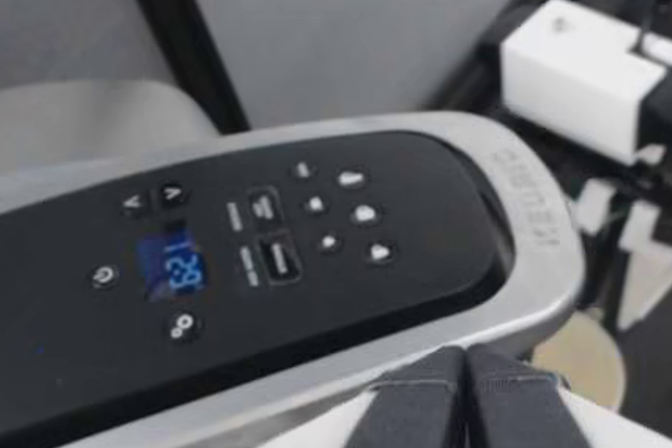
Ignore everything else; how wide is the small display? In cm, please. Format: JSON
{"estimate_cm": 1.8}
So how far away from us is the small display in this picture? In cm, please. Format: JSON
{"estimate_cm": 29.4}
